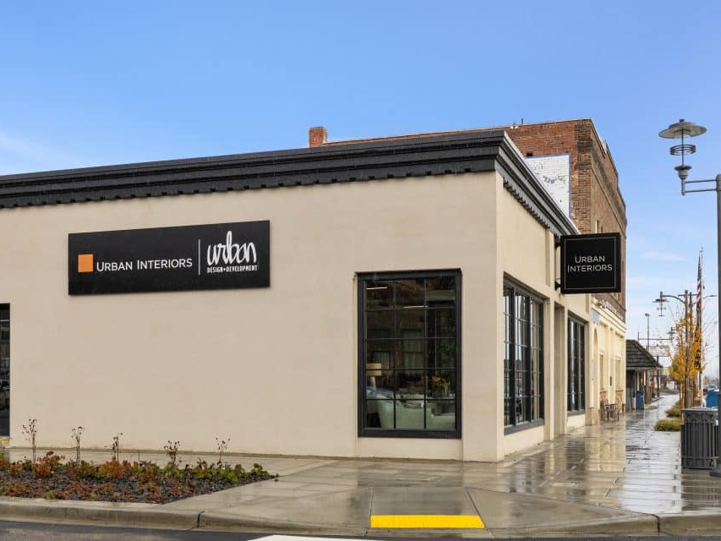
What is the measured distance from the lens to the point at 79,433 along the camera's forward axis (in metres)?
17.4

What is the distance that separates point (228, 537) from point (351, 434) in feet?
22.2

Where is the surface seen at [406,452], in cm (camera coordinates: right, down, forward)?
(79, 314, 1539)

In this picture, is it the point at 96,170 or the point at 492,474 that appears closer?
the point at 492,474

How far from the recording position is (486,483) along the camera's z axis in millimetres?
12346

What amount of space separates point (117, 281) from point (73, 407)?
8.74ft

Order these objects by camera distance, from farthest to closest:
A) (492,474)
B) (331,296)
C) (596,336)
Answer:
(596,336)
(331,296)
(492,474)

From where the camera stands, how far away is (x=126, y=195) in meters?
17.8

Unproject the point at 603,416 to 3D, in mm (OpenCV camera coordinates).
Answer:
(8885, 5321, 32427)

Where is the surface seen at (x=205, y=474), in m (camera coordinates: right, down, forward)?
(-2.08, 2.75, 12.11)

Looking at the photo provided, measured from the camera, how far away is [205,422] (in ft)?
55.1

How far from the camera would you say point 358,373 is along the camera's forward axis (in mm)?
15958

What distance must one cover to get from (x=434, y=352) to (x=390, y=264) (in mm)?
1722

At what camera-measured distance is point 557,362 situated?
23.5 metres

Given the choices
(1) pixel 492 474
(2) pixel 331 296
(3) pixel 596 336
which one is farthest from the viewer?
(3) pixel 596 336

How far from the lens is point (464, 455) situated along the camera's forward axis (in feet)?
49.6

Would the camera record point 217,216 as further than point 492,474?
Yes

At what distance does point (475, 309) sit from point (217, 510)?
6.75 m

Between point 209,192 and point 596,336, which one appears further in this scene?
point 596,336

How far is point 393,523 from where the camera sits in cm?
956

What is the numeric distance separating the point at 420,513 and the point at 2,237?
40.6 ft

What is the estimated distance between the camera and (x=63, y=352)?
59.2ft

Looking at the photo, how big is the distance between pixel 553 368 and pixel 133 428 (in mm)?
9698
